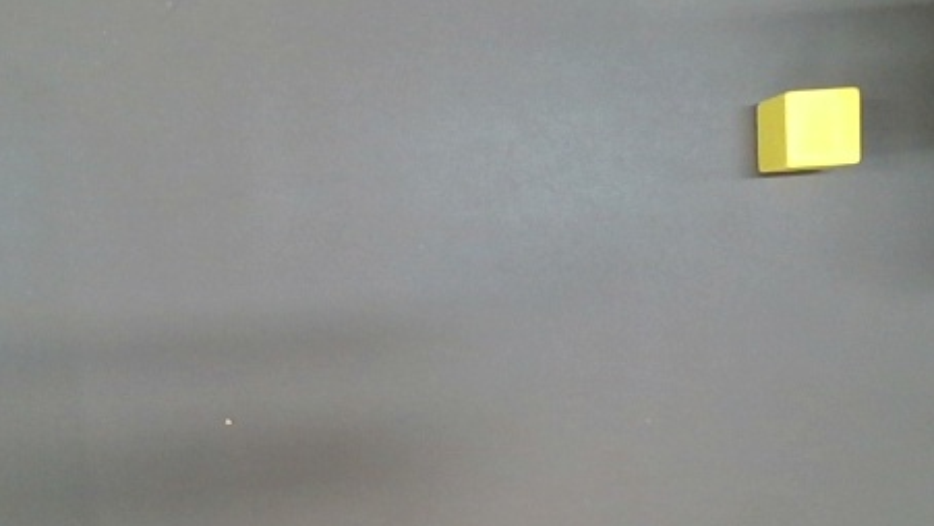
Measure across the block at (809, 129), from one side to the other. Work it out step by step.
Actual size ~ 5.1 cm
Edges: (807, 90), (811, 168)
Apparent size = sqrt((811 - 807)**2 + (168 - 90)**2) = 78 px
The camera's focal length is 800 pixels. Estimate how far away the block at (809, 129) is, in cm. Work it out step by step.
Distance = focal length * actual size / apparent size = 800 * 5.1 / 78 = 52.3 cm
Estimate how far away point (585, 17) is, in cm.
56.0
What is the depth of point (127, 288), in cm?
58.4
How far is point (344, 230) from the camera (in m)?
0.579
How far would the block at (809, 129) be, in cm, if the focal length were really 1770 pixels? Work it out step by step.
Distance = focal length * actual size / apparent size = 1770 * 5.1 / 78 = 115.7 cm
